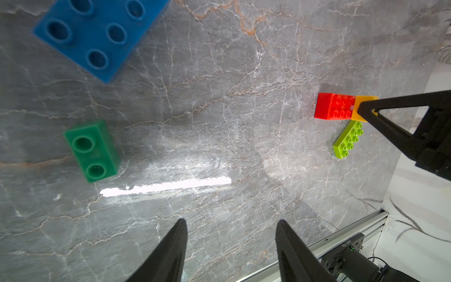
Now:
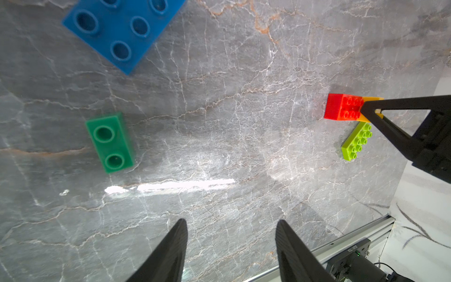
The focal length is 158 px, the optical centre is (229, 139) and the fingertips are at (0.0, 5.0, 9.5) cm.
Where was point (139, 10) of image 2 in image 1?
[115, 17]
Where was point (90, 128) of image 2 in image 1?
[68, 138]
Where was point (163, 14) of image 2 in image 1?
[141, 20]
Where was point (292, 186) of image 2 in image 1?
[284, 185]
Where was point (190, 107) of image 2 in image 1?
[176, 112]
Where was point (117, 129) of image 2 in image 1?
[98, 138]
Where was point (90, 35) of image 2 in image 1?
[64, 44]
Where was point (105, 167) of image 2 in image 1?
[87, 177]
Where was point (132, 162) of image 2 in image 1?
[116, 170]
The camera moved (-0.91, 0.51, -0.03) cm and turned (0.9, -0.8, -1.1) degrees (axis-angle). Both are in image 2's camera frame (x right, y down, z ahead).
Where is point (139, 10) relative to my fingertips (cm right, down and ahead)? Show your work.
In image 1: (115, 17)
Lens distortion: small
With the camera's turn undone = (115, 17) rotated by (-0.9, 0.8, 1.1) degrees = (122, 20)
Disparity in x = 122 - 139 = -17 px
Pixels from centre = 122 - 229 = -107 px
Depth = (focal length * move right - pixels from centre * move ahead) / disparity = (158 * (-0.91) - (-107) * (-0.03)) / (-17) = (-143.78 - 3.21) / (-17) = -146.99 / (-17) = 8.6 cm
Right of the camera ~ -5.0 cm
Down from the camera ~ -6.7 cm
Offset = (right, down, depth) - fingertips = (-5.0, -6.7, 8.6) - (0.0, 5.0, 9.5) = (-5.0, -11.7, -0.9) cm
Between the fingers? no
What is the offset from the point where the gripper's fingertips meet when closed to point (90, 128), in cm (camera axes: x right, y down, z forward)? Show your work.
In image 1: (68, 138)
Lens distortion: small
With the camera's turn undone = (68, 138) rotated by (-0.9, 0.8, 1.1) degrees = (72, 137)
Disparity in x = 72 - 90 = -18 px
Pixels from centre = 72 - 229 = -157 px
Depth = (focal length * move right - pixels from centre * move ahead) / disparity = (158 * (-0.91) - (-157) * (-0.03)) / (-18) = (-143.78 - 4.71) / (-18) = -148.49 / (-18) = 8.2 cm
Right of the camera = (x - centre x) * depth / focal length = (90 - 229) * 8.2 / 158 = -7.2 cm
Down from the camera = (y - centre y) * depth / focal length = (128 - 139) * 8.2 / 158 = -0.6 cm
Offset = (right, down, depth) - fingertips = (-7.2, -0.6, 8.2) - (0.0, 5.0, 9.5) = (-7.2, -5.6, -1.3) cm
Between the fingers? no
